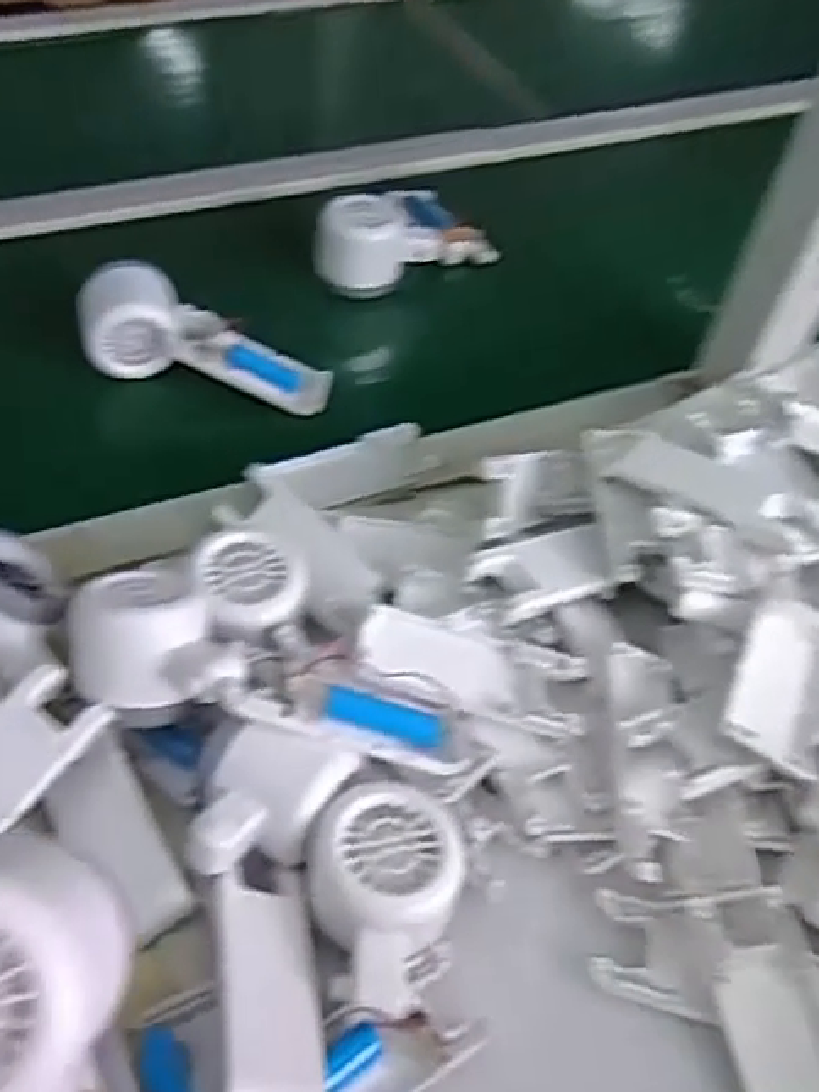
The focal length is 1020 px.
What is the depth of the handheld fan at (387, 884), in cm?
40.1
